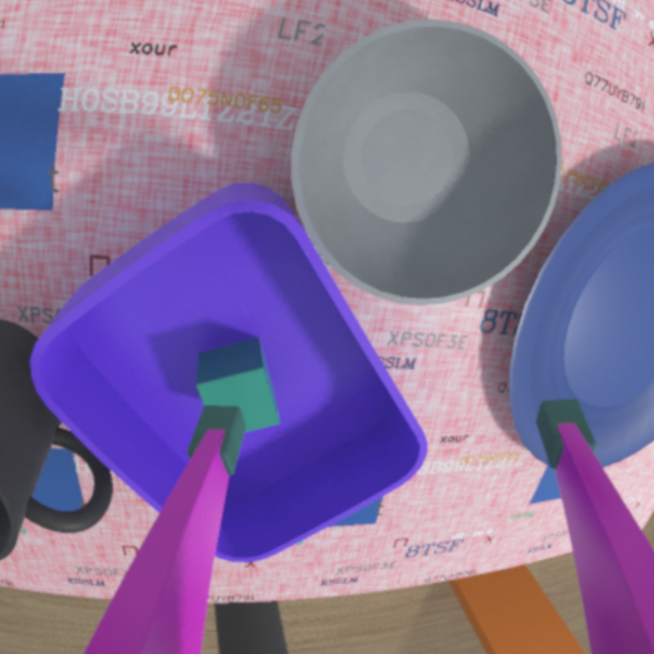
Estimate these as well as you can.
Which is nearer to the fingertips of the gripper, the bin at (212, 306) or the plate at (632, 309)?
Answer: If you compare the bin at (212, 306) and the plate at (632, 309), the one nearest the gripper jaws is the bin.
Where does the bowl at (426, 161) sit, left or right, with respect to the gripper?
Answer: To reach the bowl at (426, 161), the hand has to go right.
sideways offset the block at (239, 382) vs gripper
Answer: Laterally, the block at (239, 382) lies away from the gripper tips by 2.6 inches to the left.
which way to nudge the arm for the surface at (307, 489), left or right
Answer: To reach the surface at (307, 489), the hand has to go left.
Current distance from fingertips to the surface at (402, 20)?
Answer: The surface at (402, 20) sits 7.0 inches from the gripper's fingertips.
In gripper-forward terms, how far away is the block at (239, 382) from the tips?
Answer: The forward distance from the fingertips along the approach axis to the block at (239, 382) is 2.7 inches.
